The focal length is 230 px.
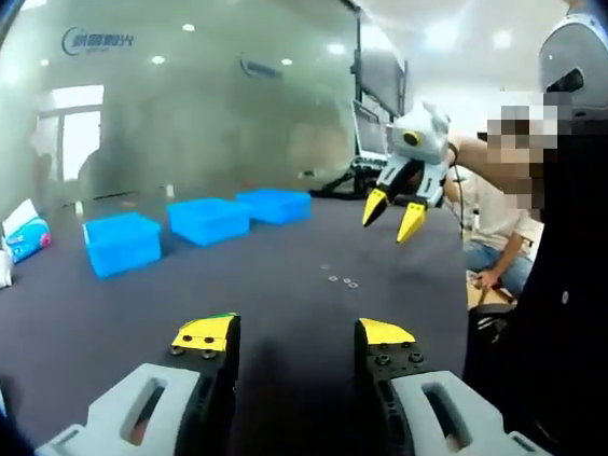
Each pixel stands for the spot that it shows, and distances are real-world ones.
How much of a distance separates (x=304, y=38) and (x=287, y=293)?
120.7 centimetres

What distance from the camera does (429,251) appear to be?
0.338m

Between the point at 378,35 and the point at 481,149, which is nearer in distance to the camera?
the point at 481,149

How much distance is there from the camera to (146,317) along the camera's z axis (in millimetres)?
167

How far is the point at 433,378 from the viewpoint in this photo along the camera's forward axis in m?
0.053

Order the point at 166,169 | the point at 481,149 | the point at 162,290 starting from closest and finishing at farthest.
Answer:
the point at 162,290 < the point at 481,149 < the point at 166,169

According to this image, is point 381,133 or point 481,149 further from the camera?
point 381,133

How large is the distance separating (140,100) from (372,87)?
2.604 ft

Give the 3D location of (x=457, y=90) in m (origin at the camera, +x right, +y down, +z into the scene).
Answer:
(1.892, -1.669, 1.942)

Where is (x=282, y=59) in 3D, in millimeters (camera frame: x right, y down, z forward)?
(-90, -736, 803)

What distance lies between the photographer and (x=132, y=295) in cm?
19.5

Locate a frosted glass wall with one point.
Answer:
[184, 92]

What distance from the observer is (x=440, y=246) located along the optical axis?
362 mm

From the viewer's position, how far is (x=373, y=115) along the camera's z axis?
98.5 cm

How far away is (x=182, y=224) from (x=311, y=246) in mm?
237

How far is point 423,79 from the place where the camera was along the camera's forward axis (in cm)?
207.6

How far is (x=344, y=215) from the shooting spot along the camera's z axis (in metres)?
0.585

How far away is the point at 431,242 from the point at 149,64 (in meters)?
0.833
